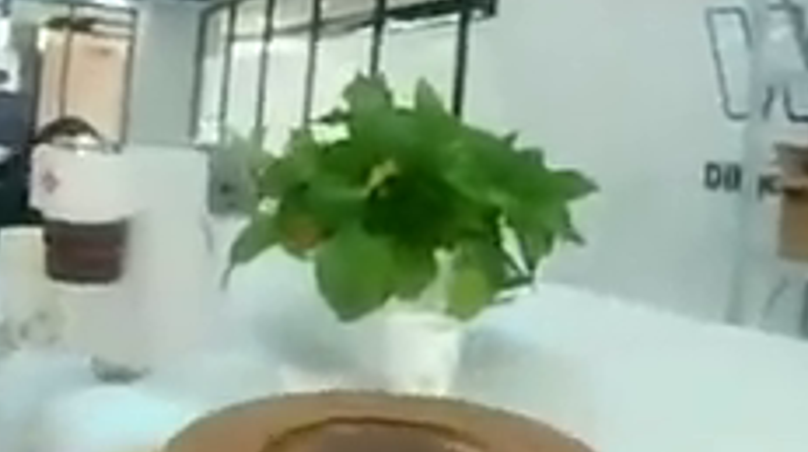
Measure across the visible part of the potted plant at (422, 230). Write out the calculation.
Real span ≈ 26.8 cm
Edge pixels: (297, 133), (504, 294)
Span in the image = √((504 - 297)² + (294 - 133)²) = 262 px
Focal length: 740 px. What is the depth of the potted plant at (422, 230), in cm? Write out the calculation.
Distance = focal length · real span / span in the image = 740 · 26.8 / 262 = 75.7 cm
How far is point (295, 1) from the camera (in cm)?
606.3
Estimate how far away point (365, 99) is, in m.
0.768
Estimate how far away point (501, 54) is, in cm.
352.5
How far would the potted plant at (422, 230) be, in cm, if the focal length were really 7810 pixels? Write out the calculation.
Distance = focal length · real span / span in the image = 7810 · 26.8 / 262 = 798.9 cm
